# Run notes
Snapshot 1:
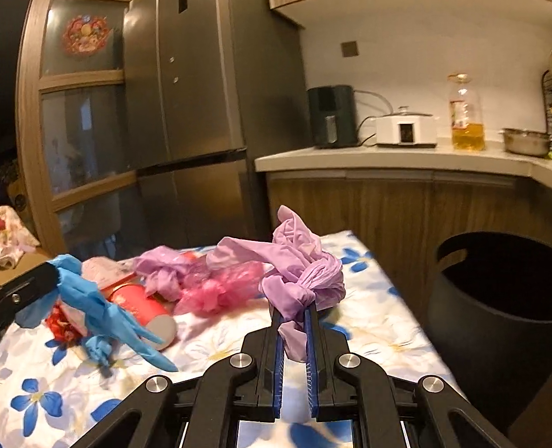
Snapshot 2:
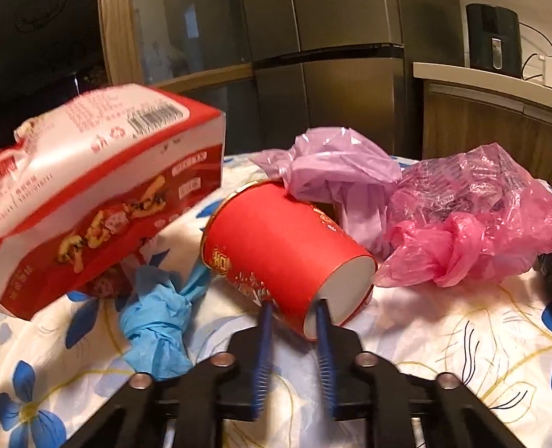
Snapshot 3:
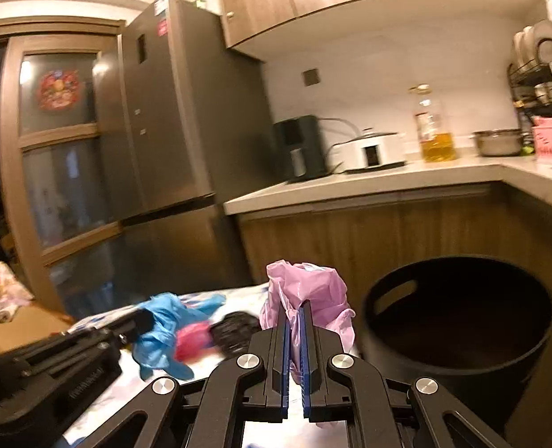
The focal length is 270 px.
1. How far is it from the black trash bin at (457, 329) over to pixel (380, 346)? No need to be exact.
22 cm
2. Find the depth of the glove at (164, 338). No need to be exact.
17 cm
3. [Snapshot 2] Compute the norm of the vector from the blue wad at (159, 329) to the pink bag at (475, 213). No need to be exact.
17 cm
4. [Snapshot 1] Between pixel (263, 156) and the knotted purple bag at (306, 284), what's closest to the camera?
the knotted purple bag at (306, 284)
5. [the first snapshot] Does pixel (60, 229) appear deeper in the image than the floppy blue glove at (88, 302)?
yep
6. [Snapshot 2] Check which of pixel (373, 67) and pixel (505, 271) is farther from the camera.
pixel (373, 67)
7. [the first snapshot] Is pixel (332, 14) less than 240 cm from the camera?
yep
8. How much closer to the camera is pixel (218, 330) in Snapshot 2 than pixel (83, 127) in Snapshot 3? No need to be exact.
103 cm
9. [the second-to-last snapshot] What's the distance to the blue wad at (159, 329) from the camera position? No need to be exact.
12 cm
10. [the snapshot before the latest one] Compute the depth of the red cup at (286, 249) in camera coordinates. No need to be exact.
12 cm
